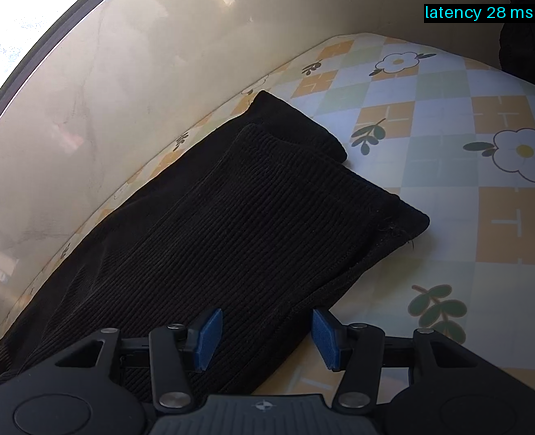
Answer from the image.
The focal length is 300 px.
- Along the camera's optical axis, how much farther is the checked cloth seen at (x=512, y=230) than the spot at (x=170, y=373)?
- The gap is 0.060m.
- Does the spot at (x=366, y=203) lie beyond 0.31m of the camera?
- no
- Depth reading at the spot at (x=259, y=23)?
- I'd say 0.401m.
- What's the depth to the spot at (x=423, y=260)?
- Around 0.144m.
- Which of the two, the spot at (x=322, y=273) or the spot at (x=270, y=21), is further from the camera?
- The spot at (x=270, y=21) is the more distant one.
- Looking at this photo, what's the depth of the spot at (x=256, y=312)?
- Roughly 0.151m from the viewpoint.
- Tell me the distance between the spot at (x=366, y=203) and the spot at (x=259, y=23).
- I'd say 0.386m.
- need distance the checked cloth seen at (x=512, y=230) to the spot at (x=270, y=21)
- Roughly 0.437m in a straight line.
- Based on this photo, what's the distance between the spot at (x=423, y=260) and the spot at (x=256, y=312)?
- Around 0.092m.
